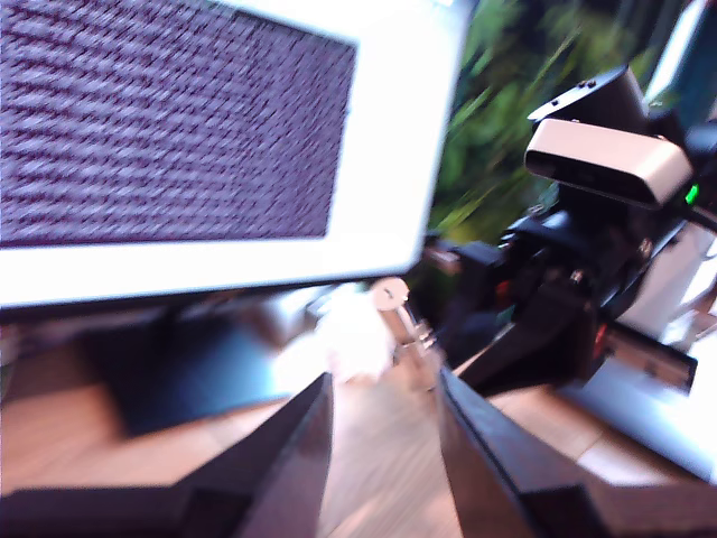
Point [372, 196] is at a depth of 58.3 cm.
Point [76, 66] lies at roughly 36.1 cm from the camera.
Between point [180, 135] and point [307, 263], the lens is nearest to point [180, 135].
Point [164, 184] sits 42.9 cm from the camera.
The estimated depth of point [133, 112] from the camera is 39.5 cm.
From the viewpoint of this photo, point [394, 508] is 46.1 cm away.
